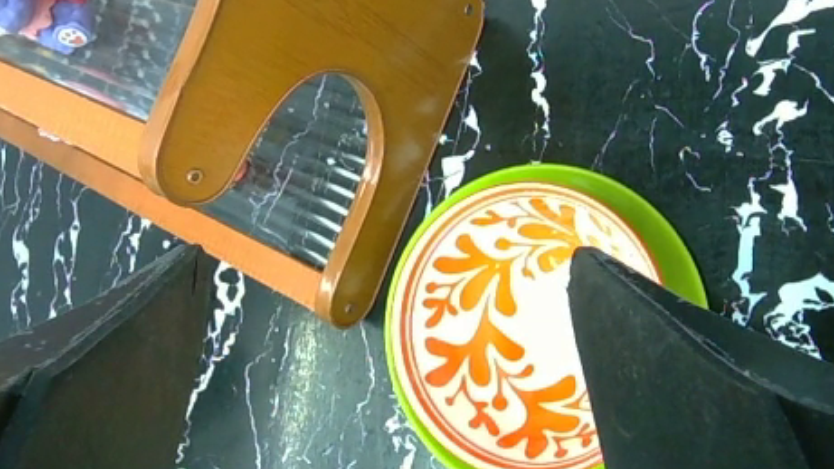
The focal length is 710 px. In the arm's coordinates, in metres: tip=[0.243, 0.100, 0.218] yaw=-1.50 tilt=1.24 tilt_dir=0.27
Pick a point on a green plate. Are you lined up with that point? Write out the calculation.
Green plate: at (679, 268)
Going straight down, the gripper lands at: (616, 331)
Offset right in the picture ~ 0.034 m
Offset up in the picture ~ 0.022 m
Picture right, in the arm's axes = (cos(yaw), sin(yaw)) = (cos(-1.50), sin(-1.50)) = (0.071, -0.997)
Picture up, in the arm's axes = (-sin(yaw), cos(yaw)) = (0.997, 0.071)
Move = offset right * picture right + offset up * picture up = 0.034 * (0.071, -0.997) + 0.022 * (0.997, 0.071) = (0.024, -0.032) m
New position = tip + move = (0.243, 0.100) + (0.024, -0.032) = (0.267, 0.068) m
Length of the move = sqrt(0.024**2 + (-0.032)**2) = 0.040 m
Lined up (within 0.02 m)? 0.040 >= 0.02, so no
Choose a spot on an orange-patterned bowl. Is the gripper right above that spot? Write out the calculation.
Orange-patterned bowl: at (482, 341)
Going straight down, the gripper lands at: (616, 331)
Offset right in the picture ~ -0.055 m
Offset up in the picture ~ -0.003 m
Picture right, in the arm's axes = (cos(yaw), sin(yaw)) = (cos(-1.50), sin(-1.50)) = (0.071, -0.997)
Picture up, in the arm's axes = (-sin(yaw), cos(yaw)) = (0.997, 0.071)
Move = offset right * picture right + offset up * picture up = -0.055 * (0.071, -0.997) + (-0.003) * (0.997, 0.071) = (-0.007, 0.055) m
New position = tip + move = (0.243, 0.100) + (-0.007, 0.055) = (0.236, 0.155) m
Length of the move = sqrt((-0.007)**2 + 0.055**2) = 0.055 m
Lined up (within 0.02 m)? 0.055 >= 0.02, so no
